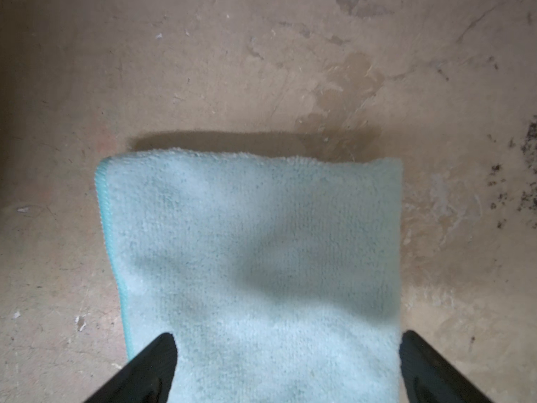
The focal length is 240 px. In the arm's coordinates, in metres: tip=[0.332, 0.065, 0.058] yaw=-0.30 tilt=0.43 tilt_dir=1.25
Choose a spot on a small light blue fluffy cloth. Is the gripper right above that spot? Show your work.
Small light blue fluffy cloth: at (255, 248)
Spot straight below the gripper: (286, 311)
Offset right in the image ≈ -0.016 m
Offset up in the image ≈ 0.031 m
Image right, in the arm's axes = (cos(yaw), sin(yaw)) = (cos(-0.30), sin(-0.30)) = (0.955, -0.296)
Image up, in the arm's axes = (-sin(yaw), cos(yaw)) = (0.296, 0.955)
Move = offset right × image right + offset up × image up = -0.016 × (0.955, -0.296) + 0.031 × (0.296, 0.955) = (-0.006, 0.034) m
Goal = tip + move = (0.332, 0.065) + (-0.006, 0.034) = (0.326, 0.099) m
Length of the move = √((-0.006)² + 0.034²) = 0.035 m
Lined up (within 0.02 m)? 0.035 ≥ 0.02, so no
